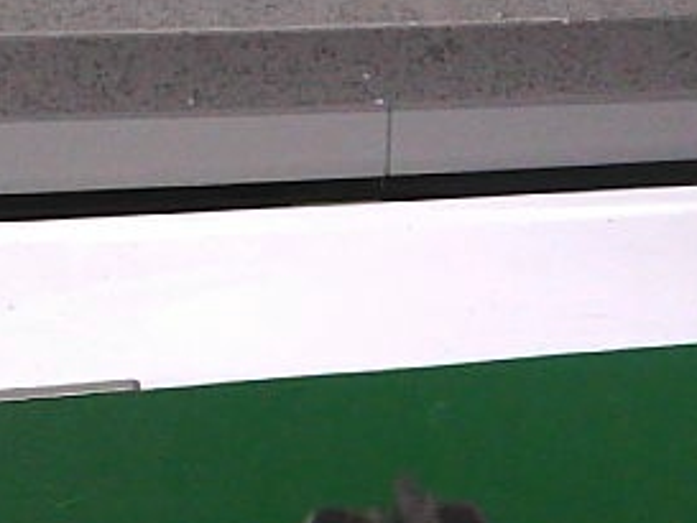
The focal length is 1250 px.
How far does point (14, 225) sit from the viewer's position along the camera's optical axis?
0.589 metres

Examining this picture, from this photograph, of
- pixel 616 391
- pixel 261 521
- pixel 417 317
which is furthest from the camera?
pixel 417 317

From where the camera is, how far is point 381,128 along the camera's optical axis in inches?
23.13

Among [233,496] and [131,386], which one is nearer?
[233,496]

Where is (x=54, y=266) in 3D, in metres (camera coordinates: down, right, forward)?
(0.002, -0.131, 0.566)

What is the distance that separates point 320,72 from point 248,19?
1.52 inches

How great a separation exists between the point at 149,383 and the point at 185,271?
7.1 cm

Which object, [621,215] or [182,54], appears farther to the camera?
[621,215]

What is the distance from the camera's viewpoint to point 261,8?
1.812 feet

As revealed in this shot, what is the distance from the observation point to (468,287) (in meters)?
0.556

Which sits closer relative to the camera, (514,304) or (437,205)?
(514,304)

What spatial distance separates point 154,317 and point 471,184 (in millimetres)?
172

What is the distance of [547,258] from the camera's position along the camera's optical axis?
0.571 metres

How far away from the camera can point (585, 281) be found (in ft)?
1.833

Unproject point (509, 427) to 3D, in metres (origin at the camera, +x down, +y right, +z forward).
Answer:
(0.053, 0.051, 0.395)

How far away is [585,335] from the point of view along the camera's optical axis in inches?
20.88

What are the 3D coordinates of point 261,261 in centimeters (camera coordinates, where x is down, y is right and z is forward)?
(0.0, -3.9, 57.0)

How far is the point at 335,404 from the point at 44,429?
3.61 inches

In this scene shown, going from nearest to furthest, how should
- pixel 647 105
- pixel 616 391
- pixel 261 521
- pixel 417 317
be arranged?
1. pixel 261 521
2. pixel 616 391
3. pixel 417 317
4. pixel 647 105

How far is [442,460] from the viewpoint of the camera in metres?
0.384

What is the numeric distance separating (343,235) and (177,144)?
8.8 cm

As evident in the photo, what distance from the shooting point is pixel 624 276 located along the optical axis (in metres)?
0.562

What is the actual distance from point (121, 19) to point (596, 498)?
0.299 m
